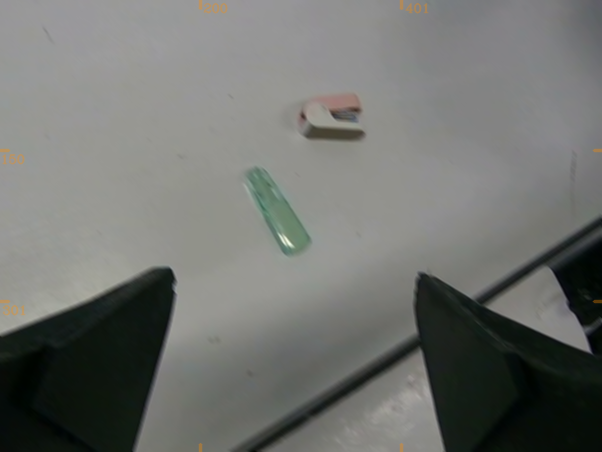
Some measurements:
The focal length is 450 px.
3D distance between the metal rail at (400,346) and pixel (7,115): 38.9cm
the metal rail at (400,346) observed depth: 41.4cm
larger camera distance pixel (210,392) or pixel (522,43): Pixel (522,43)
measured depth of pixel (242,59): 43.5cm
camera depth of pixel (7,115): 35.6cm
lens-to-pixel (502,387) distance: 8.1cm
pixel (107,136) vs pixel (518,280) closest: Pixel (107,136)
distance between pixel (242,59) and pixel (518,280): 36.8cm
